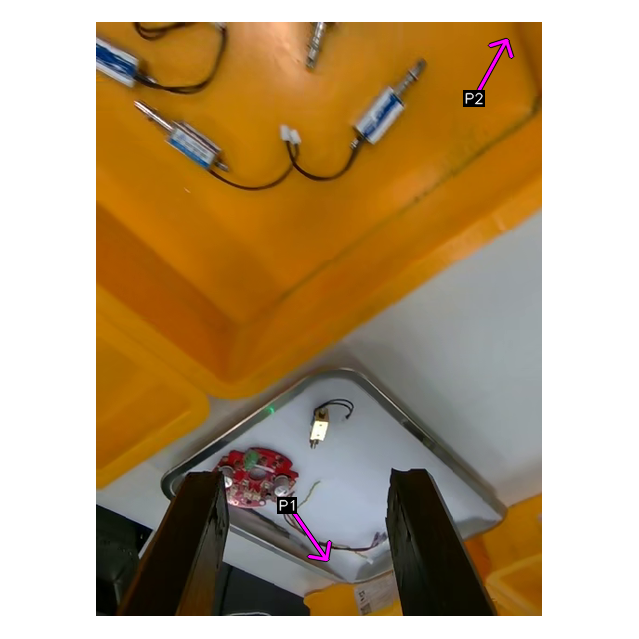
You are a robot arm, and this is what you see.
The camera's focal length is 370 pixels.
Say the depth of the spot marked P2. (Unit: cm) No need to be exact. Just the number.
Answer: 21
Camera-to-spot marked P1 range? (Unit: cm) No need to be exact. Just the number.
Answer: 50
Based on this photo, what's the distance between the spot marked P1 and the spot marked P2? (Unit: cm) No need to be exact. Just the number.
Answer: 58
